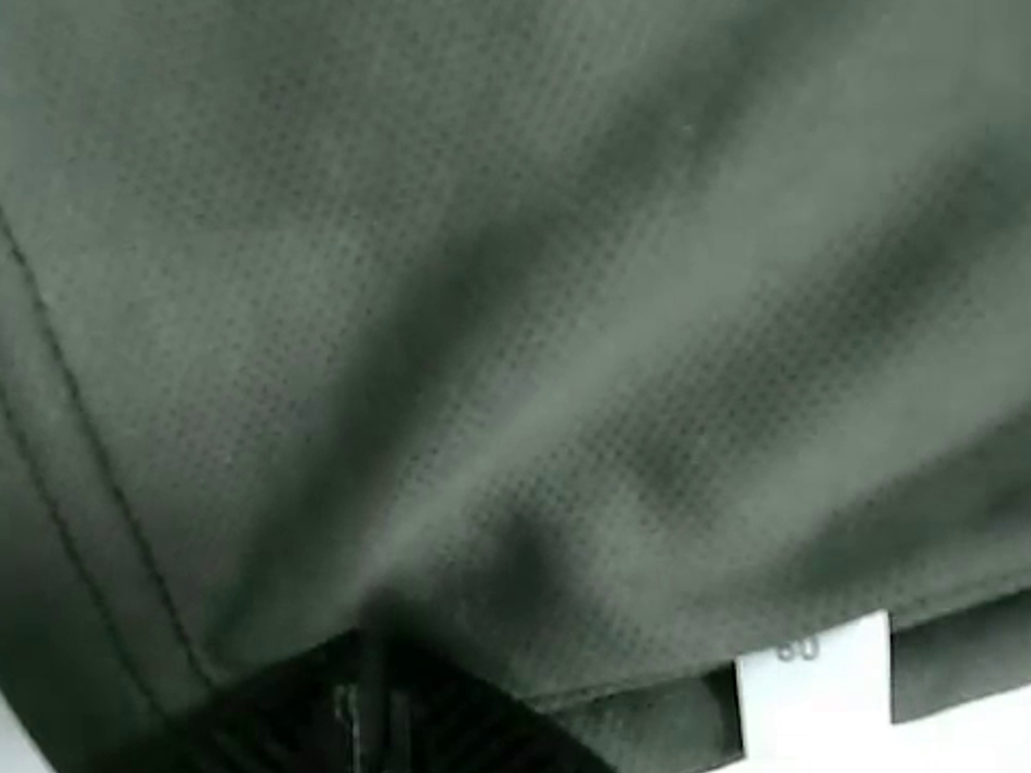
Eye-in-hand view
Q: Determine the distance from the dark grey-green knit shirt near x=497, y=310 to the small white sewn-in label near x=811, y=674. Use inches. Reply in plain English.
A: As the crow flies, the dark grey-green knit shirt near x=497, y=310 to the small white sewn-in label near x=811, y=674 is 2.5 in.
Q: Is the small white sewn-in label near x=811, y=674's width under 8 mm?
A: no
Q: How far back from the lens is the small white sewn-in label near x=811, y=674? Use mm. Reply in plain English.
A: Measured from the camera, the small white sewn-in label near x=811, y=674 is 126 mm away.
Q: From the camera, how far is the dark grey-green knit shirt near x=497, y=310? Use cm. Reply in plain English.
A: From the viewpoint of this photo, the dark grey-green knit shirt near x=497, y=310 is 10.7 cm away.
